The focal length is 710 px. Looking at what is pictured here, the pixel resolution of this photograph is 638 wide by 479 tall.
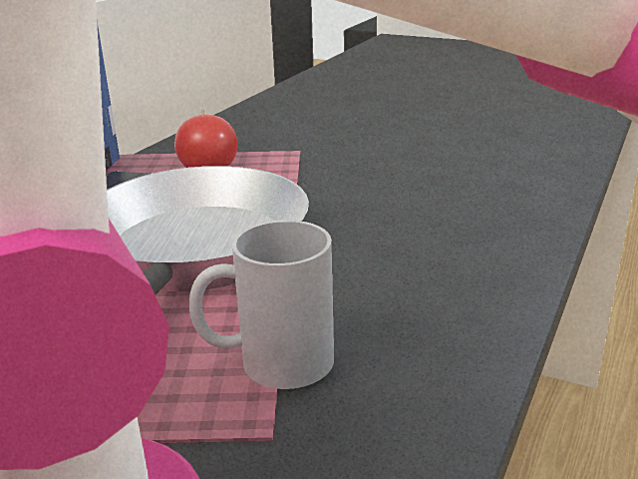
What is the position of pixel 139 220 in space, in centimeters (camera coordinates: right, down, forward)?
(-20.6, -2.2, 82.1)

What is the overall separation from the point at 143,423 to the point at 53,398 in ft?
0.750

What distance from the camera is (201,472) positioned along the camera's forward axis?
1.582 feet

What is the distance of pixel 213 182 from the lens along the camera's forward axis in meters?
0.856

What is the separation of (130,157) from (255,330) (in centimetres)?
56.8

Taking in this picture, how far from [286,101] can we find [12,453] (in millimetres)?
1022

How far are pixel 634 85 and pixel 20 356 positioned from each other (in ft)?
0.986

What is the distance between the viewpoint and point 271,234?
1.868 feet

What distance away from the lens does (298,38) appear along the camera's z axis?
2.620 metres

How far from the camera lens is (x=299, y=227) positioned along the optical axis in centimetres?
56.6

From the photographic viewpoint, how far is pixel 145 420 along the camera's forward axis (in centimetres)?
52.6

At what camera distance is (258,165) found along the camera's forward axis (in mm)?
983

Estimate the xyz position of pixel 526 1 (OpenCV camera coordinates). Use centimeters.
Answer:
(9.0, -10.2, 30.5)

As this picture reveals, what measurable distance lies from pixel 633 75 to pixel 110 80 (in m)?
1.265

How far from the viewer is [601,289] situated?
1804mm

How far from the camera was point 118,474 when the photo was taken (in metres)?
0.366

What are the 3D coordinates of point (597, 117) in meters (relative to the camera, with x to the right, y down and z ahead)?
(0.451, -0.198, 1.143)

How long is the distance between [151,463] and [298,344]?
14.1cm
